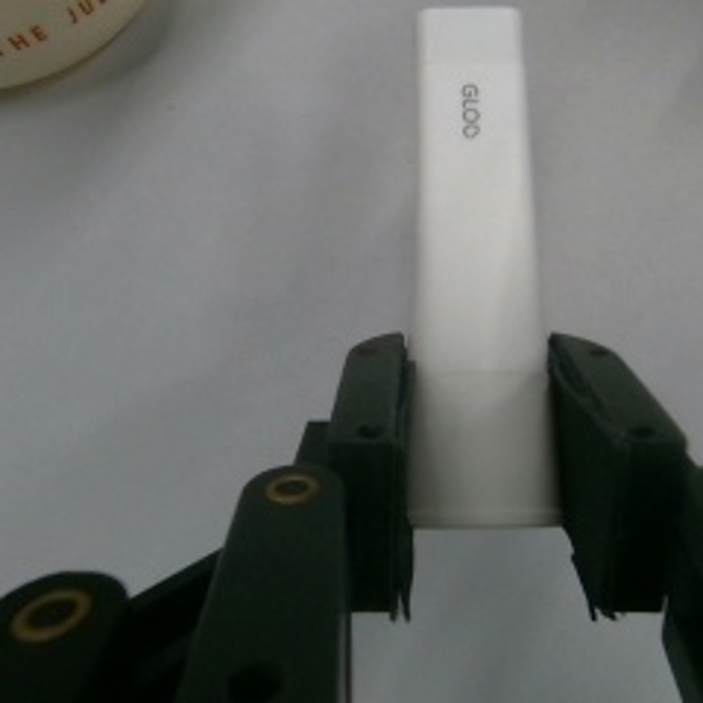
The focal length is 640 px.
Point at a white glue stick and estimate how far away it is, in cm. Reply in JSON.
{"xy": [481, 440], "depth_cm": 8.0}
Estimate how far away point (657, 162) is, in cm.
16.6
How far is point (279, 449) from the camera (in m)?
0.141
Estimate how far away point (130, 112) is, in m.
0.155
